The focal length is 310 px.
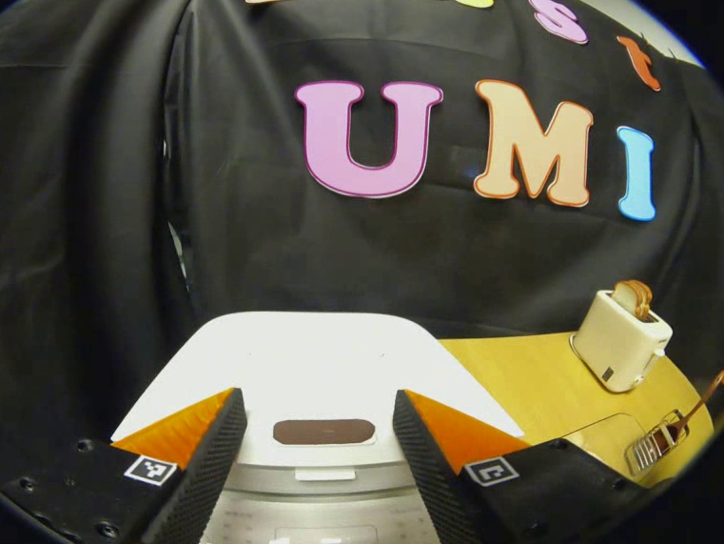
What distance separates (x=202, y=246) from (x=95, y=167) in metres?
0.316

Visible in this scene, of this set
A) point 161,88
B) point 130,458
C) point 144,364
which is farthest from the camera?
point 144,364

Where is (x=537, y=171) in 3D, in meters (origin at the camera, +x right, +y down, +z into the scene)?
(0.387, -0.239, 0.547)

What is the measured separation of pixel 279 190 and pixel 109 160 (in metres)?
0.361

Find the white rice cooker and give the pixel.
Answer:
(322,357)

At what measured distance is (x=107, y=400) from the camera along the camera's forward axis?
0.409m

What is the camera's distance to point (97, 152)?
34.3 centimetres

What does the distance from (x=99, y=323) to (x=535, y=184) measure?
94.3 centimetres

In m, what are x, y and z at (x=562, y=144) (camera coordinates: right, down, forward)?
(0.463, -0.310, 0.513)

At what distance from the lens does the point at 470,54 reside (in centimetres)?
45.5

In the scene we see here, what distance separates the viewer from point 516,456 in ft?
0.243

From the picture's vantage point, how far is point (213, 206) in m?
0.587

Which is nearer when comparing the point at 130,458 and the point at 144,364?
the point at 130,458

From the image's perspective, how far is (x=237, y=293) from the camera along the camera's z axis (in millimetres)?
672

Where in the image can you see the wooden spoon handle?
(712, 388)

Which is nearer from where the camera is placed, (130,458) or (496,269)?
(130,458)

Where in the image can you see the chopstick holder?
(655, 447)

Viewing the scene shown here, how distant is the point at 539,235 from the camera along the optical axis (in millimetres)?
619

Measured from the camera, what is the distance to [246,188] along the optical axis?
1.936ft

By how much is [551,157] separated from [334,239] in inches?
21.04
